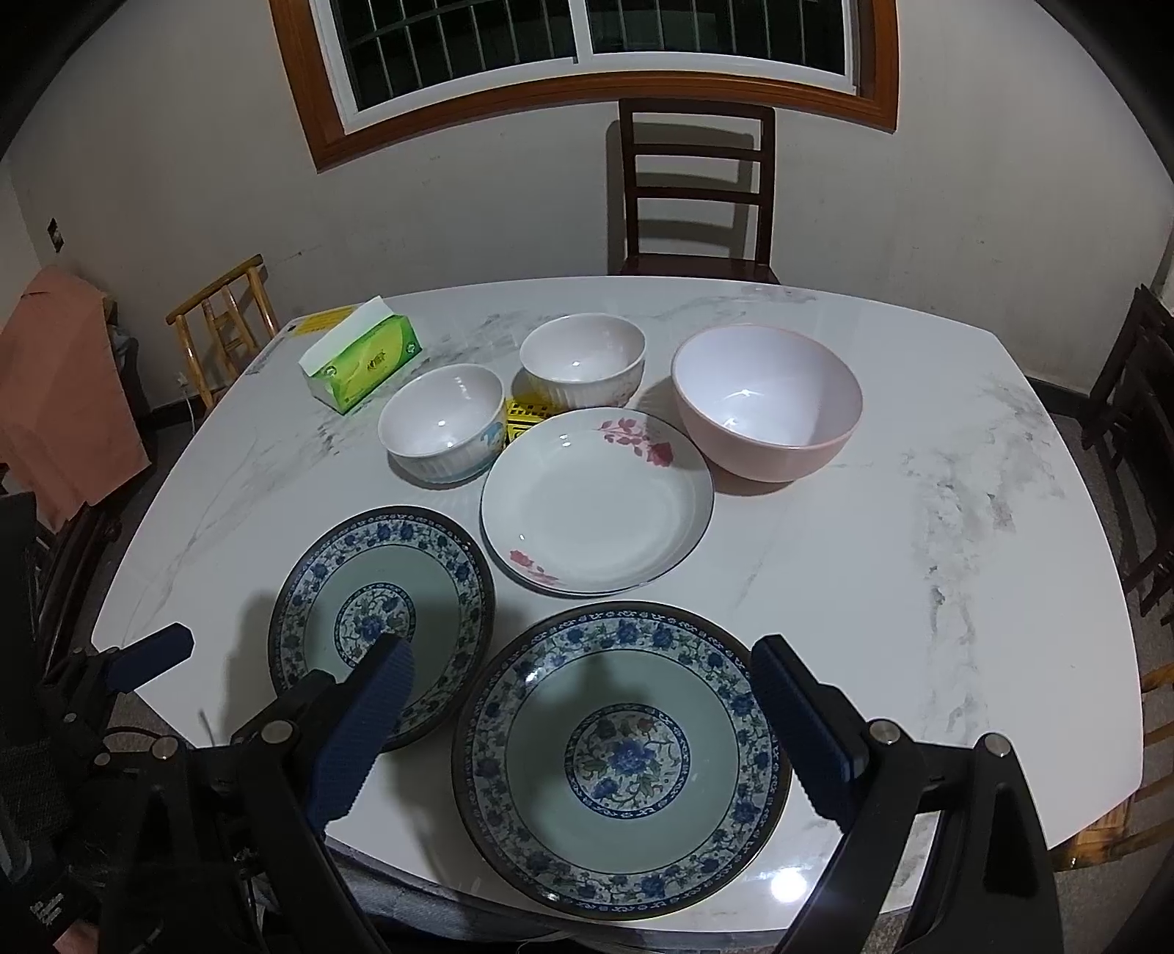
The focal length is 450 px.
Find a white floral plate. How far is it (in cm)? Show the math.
Pixel: (599, 503)
Endpoints: (482, 537), (707, 467)
Apparent size = sqrt((707 - 482)^2 + (537 - 467)^2) = 236 px
Real size: about 17.4 cm
Depth = focal length * real size / apparent size = 450 * 17.4 / 236 = 33.2 cm
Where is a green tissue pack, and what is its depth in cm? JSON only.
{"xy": [360, 364], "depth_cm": 46.2}
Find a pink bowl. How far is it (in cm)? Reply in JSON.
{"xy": [767, 401], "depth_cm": 37.7}
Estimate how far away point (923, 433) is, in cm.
36.0
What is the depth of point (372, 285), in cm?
118.2
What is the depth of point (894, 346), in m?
0.448
